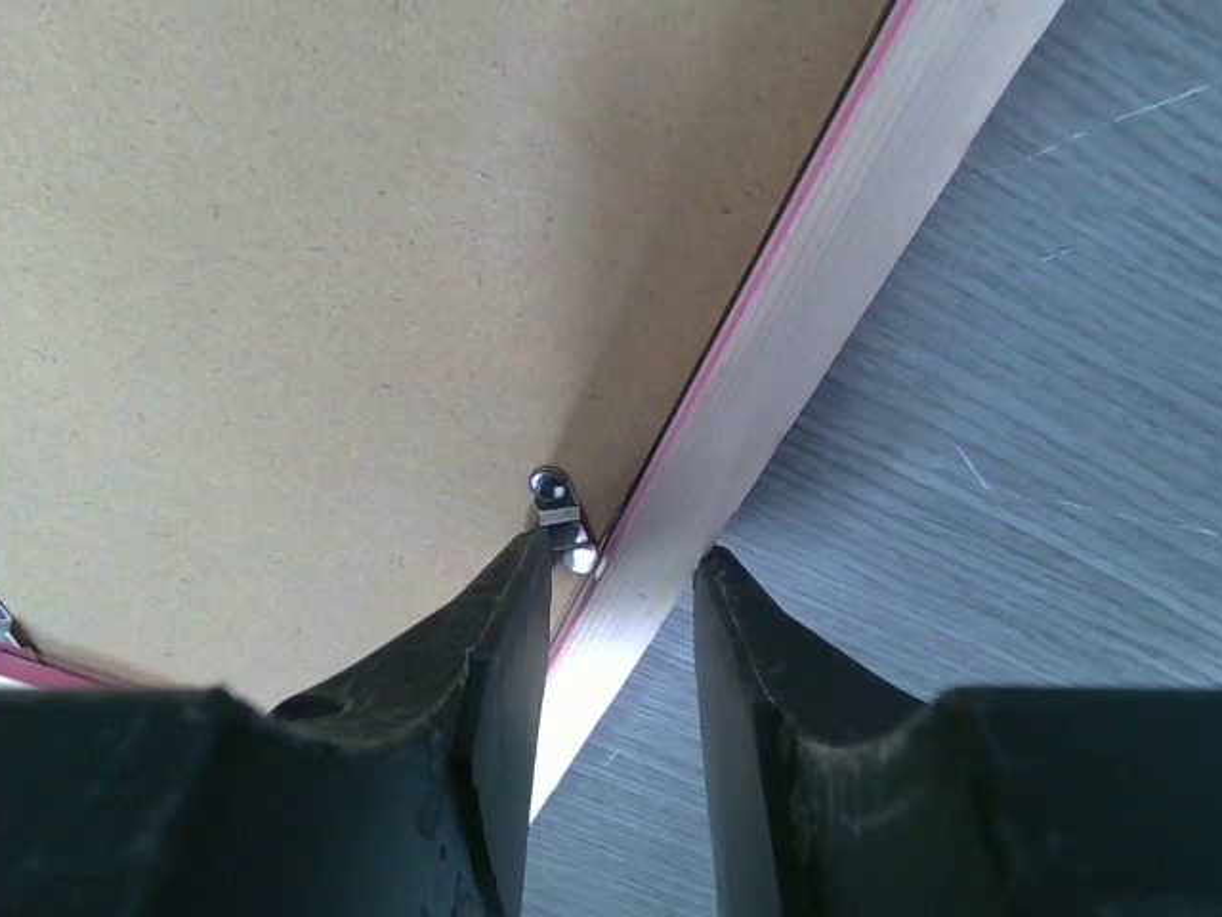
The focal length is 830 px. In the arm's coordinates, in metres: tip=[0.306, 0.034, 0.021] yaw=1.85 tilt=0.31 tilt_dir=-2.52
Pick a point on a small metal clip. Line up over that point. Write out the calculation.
Small metal clip: at (558, 505)
Where the gripper would land: (621, 554)
Error right in the image ≈ -0.011 m
Error up in the image ≈ 0.013 m
Image right, in the arm's axes = (cos(yaw), sin(yaw)) = (cos(1.85), sin(1.85)) = (-0.276, 0.961)
Image up, in the arm's axes = (-sin(yaw), cos(yaw)) = (-0.961, -0.276)
Move = error right × image right + error up × image up = -0.011 × (-0.276, 0.961) + 0.013 × (-0.961, -0.276) = (-0.009, -0.014) m
New position = tip + move = (0.306, 0.034) + (-0.009, -0.014) = (0.297, 0.020) m
Distance to move = √((-0.009)² + (-0.014)²) = 0.017 m
Lined up to begin with (within 0.02 m)? 0.017 < 0.02, so yes
